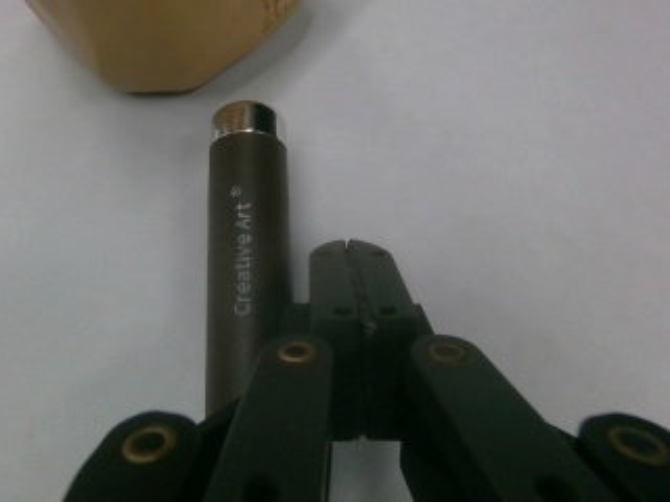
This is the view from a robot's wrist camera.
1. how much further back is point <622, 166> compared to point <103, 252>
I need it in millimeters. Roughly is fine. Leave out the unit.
31
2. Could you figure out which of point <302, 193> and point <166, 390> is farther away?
point <302, 193>
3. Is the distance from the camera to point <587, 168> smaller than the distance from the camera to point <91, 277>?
no
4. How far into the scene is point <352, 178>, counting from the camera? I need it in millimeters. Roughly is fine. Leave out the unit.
127
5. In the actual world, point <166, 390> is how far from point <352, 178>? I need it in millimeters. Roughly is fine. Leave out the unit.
72
